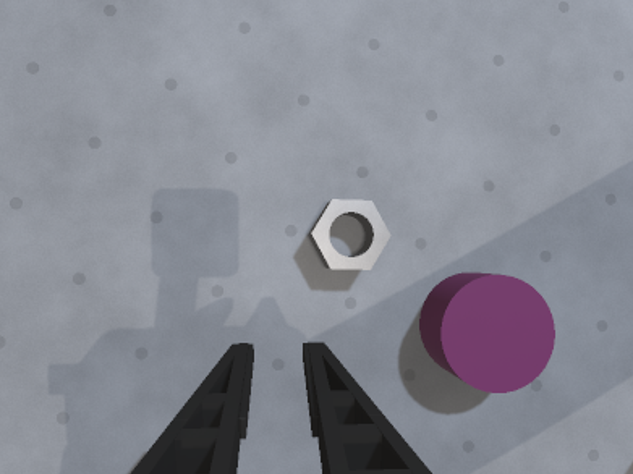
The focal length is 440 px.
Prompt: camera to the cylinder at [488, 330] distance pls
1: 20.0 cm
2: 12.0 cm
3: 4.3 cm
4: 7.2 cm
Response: 1: 20.0 cm

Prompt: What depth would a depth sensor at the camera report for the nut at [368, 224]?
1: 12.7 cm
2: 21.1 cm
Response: 2: 21.1 cm

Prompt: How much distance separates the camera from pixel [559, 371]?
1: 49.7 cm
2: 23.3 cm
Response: 2: 23.3 cm

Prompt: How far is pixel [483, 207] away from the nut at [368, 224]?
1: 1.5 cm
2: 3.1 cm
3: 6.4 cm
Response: 3: 6.4 cm

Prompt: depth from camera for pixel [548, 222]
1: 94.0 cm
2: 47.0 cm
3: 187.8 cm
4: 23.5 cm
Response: 4: 23.5 cm

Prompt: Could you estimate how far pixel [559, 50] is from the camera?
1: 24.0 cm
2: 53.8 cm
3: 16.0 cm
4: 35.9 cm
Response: 1: 24.0 cm

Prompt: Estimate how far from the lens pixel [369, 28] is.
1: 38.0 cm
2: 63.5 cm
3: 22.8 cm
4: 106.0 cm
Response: 3: 22.8 cm

